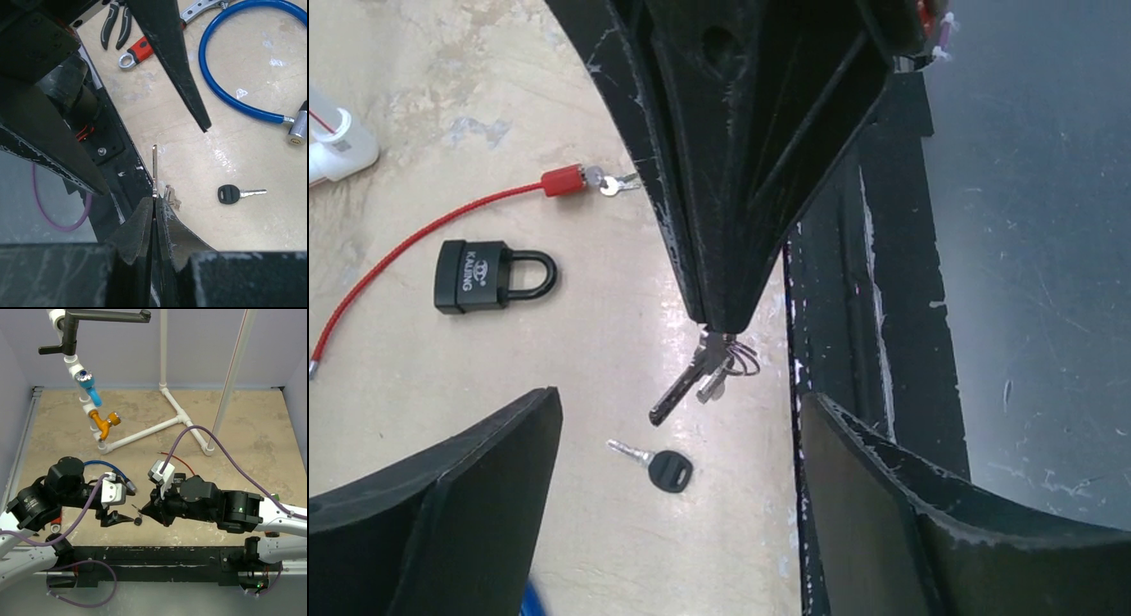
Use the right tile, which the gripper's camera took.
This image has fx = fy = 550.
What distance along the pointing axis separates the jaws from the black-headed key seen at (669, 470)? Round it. 9 cm
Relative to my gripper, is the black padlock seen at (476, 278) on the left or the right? left
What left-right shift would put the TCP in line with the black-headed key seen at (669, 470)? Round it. 2 cm to the left
